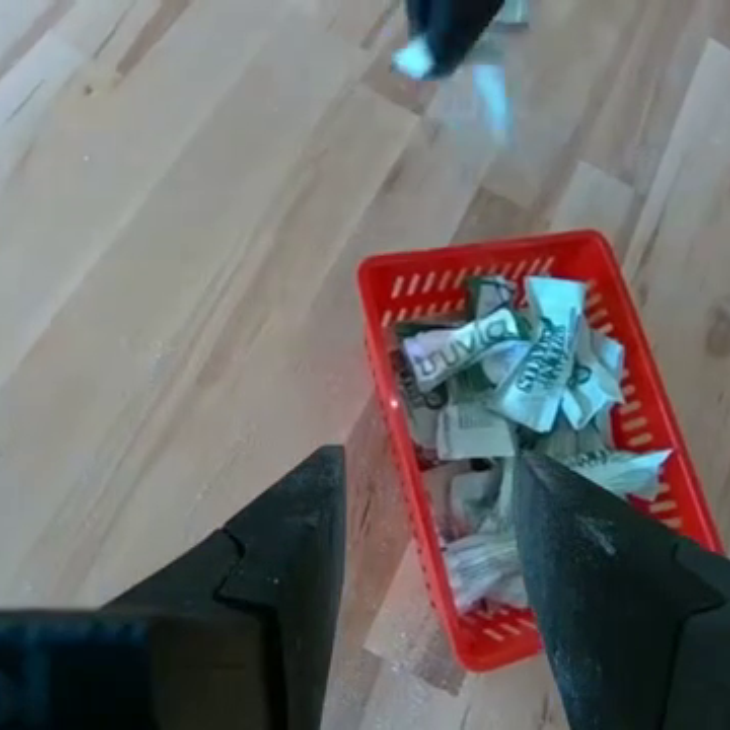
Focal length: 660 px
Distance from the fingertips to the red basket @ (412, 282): 17 centimetres.
